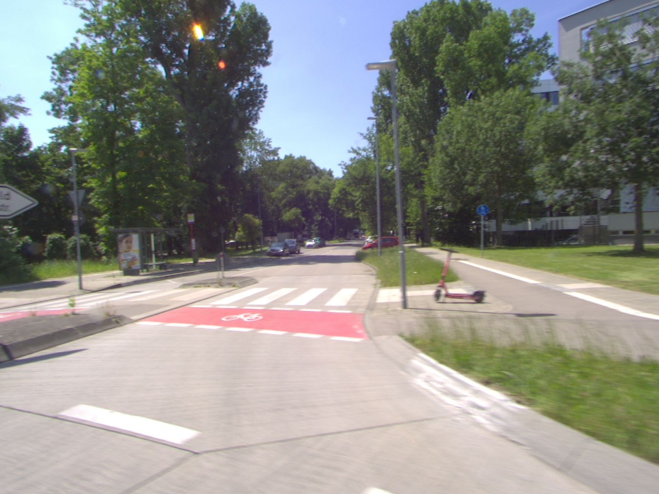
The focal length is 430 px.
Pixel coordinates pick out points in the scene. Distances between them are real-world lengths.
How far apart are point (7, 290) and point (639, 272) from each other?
2209cm

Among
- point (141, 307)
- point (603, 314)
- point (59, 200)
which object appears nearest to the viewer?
point (603, 314)

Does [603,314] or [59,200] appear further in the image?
[59,200]

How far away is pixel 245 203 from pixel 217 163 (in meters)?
34.1

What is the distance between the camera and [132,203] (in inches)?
1198

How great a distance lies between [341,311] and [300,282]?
7019 mm

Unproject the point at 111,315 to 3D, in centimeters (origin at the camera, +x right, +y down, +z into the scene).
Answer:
(-435, 131, 845)

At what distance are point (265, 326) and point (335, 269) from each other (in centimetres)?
1601

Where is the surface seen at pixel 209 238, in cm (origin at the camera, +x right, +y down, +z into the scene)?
(-1349, -92, 4773)

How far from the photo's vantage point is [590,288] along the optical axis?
10.8 meters

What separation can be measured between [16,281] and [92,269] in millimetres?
5593

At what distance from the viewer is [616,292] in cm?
1003

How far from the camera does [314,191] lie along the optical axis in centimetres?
7698

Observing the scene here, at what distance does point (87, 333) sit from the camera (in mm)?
7245

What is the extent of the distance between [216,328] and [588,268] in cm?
1352

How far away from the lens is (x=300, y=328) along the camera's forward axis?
7727 mm

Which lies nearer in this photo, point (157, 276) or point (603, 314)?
point (603, 314)

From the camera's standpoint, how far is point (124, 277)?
794 inches

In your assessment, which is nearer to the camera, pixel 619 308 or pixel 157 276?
pixel 619 308

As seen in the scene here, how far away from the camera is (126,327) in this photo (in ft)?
26.3

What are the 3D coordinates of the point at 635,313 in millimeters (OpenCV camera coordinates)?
(5431, 1140, 7848)

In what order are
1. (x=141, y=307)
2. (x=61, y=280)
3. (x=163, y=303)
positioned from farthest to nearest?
(x=61, y=280) > (x=163, y=303) > (x=141, y=307)

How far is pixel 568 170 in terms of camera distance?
20926 millimetres
